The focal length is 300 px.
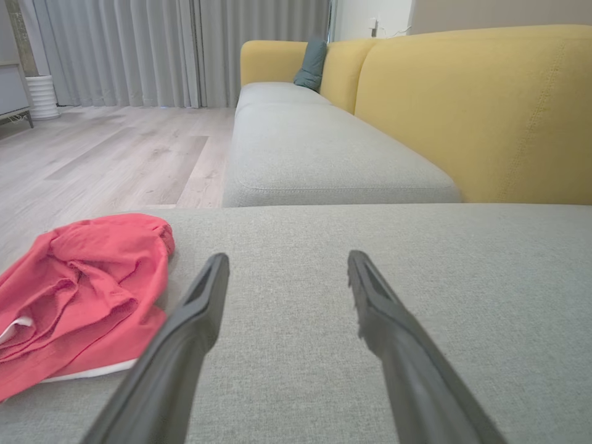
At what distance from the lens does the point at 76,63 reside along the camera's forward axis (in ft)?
10.422

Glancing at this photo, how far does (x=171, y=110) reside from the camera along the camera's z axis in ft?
10.792

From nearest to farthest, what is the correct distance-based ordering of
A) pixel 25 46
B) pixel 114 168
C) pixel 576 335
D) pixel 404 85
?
pixel 576 335 → pixel 404 85 → pixel 114 168 → pixel 25 46

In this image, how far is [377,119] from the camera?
132.5 centimetres

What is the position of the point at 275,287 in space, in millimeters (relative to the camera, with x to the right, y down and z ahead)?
(-20, 66, 302)

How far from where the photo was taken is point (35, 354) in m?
0.195

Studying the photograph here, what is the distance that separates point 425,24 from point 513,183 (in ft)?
4.081

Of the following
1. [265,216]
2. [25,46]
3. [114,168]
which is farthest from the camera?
[25,46]

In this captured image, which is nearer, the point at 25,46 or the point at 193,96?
the point at 25,46

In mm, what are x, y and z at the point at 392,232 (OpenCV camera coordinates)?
(129, 15, 409)

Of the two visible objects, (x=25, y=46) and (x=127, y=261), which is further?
(x=25, y=46)

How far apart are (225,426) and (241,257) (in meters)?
0.183

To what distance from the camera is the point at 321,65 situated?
7.494 feet

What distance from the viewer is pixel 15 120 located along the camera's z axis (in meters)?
2.538

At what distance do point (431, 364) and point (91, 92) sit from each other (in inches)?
168.92

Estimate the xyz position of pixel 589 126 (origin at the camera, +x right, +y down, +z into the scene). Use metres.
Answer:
(0.592, -0.194, 0.604)

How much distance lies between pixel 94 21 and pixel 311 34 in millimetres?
2287

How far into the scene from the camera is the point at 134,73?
10.849 feet

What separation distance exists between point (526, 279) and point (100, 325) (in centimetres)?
41.3

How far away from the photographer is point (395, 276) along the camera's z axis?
1.052 ft

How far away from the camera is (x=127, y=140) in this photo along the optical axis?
7.057 feet

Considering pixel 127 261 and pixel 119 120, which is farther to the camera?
pixel 119 120

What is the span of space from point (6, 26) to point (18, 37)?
0.557ft
